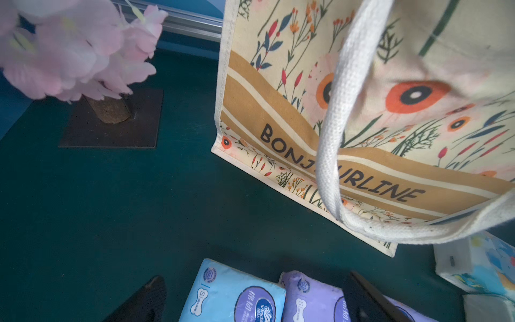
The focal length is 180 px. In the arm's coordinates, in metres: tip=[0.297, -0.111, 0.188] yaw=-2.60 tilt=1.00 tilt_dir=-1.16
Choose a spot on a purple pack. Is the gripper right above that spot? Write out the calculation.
Purple pack: pixel (315, 301)
Spot straight below the gripper: (233, 274)
Gap right in the picture ≈ 0.091 m
Gap up in the picture ≈ -0.025 m
Picture right, in the arm's axes = (cos(yaw), sin(yaw)) = (cos(-2.60), sin(-2.60)) = (-0.857, -0.516)
Picture up, in the arm's axes = (-sin(yaw), cos(yaw)) = (0.516, -0.857)
Move = gap right · picture right + gap up · picture up = 0.091 · (-0.857, -0.516) + (-0.025) · (0.516, -0.857) = (-0.091, -0.026) m
New position = tip + move = (0.297, -0.111) + (-0.091, -0.026) = (0.206, -0.137) m
Length of the move = √((-0.091)² + (-0.026)²) = 0.095 m
Lined up (within 0.02 m)? 0.095 ≥ 0.02, so no
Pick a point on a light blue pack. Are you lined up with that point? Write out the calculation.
Light blue pack: pixel (229, 296)
Spot straight below the gripper: (233, 274)
Gap right in the picture ≈ -0.002 m
Gap up in the picture ≈ -0.020 m
Picture right, in the arm's axes = (cos(yaw), sin(yaw)) = (cos(-2.60), sin(-2.60)) = (-0.857, -0.516)
Picture up, in the arm's axes = (-sin(yaw), cos(yaw)) = (0.516, -0.857)
Move = gap right · picture right + gap up · picture up = -0.002 · (-0.857, -0.516) + (-0.020) · (0.516, -0.857) = (-0.009, 0.018) m
New position = tip + move = (0.297, -0.111) + (-0.009, 0.018) = (0.288, -0.093) m
Length of the move = √((-0.009)² + 0.018²) = 0.02012 m
Lined up (within 0.02 m)? 0.02012 ≥ 0.02, so no
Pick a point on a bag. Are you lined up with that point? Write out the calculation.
Bag: pixel (417, 164)
Spot straight below the gripper: (233, 274)
Gap right in the picture ≈ 0.157 m
Gap up in the picture ≈ 0.082 m
Picture right, in the arm's axes = (cos(yaw), sin(yaw)) = (cos(-2.60), sin(-2.60)) = (-0.857, -0.516)
Picture up, in the arm's axes = (-sin(yaw), cos(yaw)) = (0.516, -0.857)
Move = gap right · picture right + gap up · picture up = 0.157 · (-0.857, -0.516) + 0.082 · (0.516, -0.857) = (-0.092, -0.151) m
New position = tip + move = (0.297, -0.111) + (-0.092, -0.151) = (0.205, -0.262) m
Length of the move = √((-0.092)² + (-0.151)²) = 0.177 m
Lined up (within 0.02 m)? 0.177 ≥ 0.02, so no
